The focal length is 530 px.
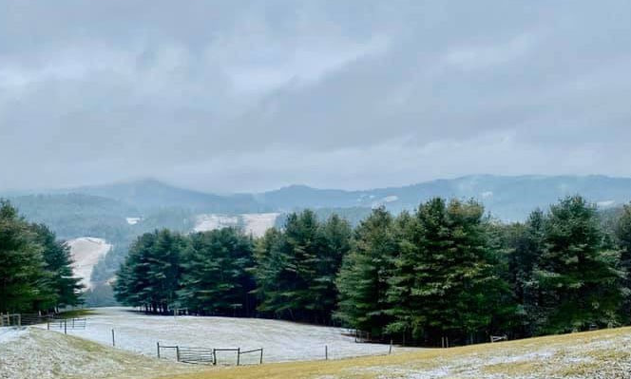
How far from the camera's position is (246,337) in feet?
239

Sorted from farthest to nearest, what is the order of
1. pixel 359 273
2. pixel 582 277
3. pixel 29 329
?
pixel 359 273
pixel 582 277
pixel 29 329

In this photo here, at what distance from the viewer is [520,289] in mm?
74826

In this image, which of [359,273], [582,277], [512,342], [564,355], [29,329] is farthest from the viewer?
[359,273]

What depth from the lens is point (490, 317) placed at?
2575 inches

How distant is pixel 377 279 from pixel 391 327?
10.3m

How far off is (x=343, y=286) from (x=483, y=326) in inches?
833

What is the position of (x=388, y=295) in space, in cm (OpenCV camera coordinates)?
(981, 1436, 7124)

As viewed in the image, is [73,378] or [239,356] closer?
[73,378]

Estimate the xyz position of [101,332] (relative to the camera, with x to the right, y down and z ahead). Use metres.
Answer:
(-27.23, 18.26, 67.35)

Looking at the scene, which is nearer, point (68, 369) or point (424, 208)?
point (68, 369)

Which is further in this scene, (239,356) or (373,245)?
(373,245)

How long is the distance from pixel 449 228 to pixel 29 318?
60.0 metres

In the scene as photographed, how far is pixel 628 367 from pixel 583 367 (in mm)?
1571

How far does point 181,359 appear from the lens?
54.2m

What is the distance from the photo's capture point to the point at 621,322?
62.7 m

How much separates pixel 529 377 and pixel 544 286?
48886mm

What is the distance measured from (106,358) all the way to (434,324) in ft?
121

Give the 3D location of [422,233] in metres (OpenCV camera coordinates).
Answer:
(13.82, 5.66, 68.31)

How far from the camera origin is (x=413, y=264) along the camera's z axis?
2673 inches

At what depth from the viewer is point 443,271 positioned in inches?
2603

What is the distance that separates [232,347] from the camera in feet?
212

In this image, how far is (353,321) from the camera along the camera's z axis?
75909 mm
